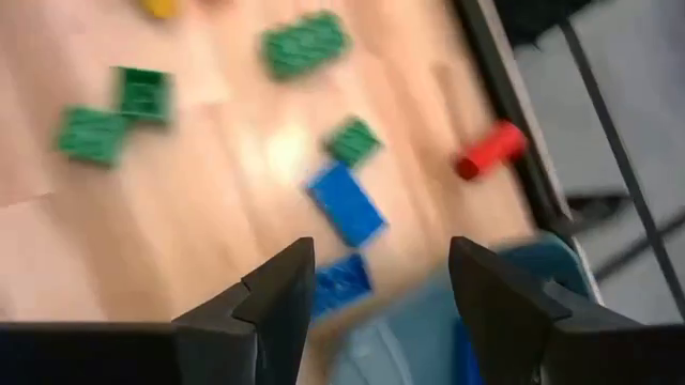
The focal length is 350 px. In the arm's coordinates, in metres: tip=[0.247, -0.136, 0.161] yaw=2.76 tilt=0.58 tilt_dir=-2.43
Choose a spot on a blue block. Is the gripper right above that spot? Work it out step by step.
Blue block: pixel (344, 202)
Spot straight below the gripper: (297, 248)
Error right in the picture ≈ 0.031 m
Error up in the picture ≈ 0.035 m
Picture right, in the arm's axes = (cos(yaw), sin(yaw)) = (cos(2.76), sin(2.76)) = (-0.928, 0.372)
Picture up, in the arm's axes = (-sin(yaw), cos(yaw)) = (-0.372, -0.928)
Move = error right × picture right + error up × picture up = 0.031 × (-0.928, 0.372) + 0.035 × (-0.372, -0.928) = (-0.042, -0.021) m
Goal = tip + move = (0.247, -0.136) + (-0.042, -0.021) = (0.205, -0.157) m
Length of the move = √((-0.042)² + (-0.021)²) = 0.047 m
Lined up (within 0.02 m)? 0.047 ≥ 0.02, so no
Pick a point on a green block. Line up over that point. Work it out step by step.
Green block: pixel (91, 137)
Spot straight below the gripper: (297, 248)
Error right in the picture ≈ -0.137 m
Error up in the picture ≈ 0.069 m
Picture right, in the arm's axes = (cos(yaw), sin(yaw)) = (cos(2.76), sin(2.76)) = (-0.928, 0.372)
Picture up, in the arm's axes = (-sin(yaw), cos(yaw)) = (-0.372, -0.928)
Move = error right × picture right + error up × picture up = -0.137 × (-0.928, 0.372) + 0.069 × (-0.372, -0.928) = (0.101, -0.115) m
Goal = tip + move = (0.247, -0.136) + (0.101, -0.115) = (0.348, -0.251) m
Length of the move = √(0.101² + (-0.115)²) = 0.153 m
Lined up before the move (within 0.02 m)? 0.153 ≥ 0.02, so no
